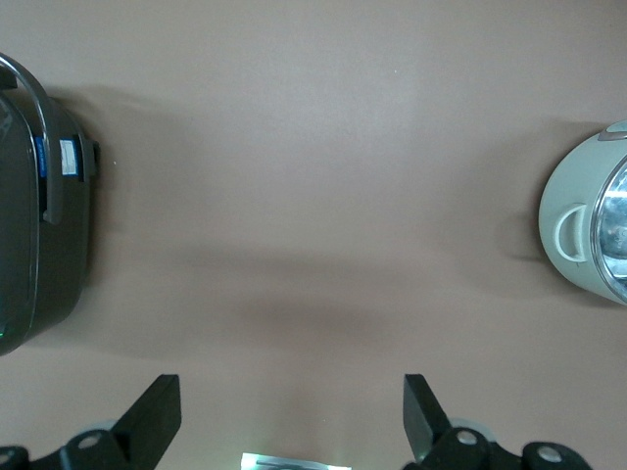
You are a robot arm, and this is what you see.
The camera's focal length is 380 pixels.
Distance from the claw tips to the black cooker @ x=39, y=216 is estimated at 43.5 cm.
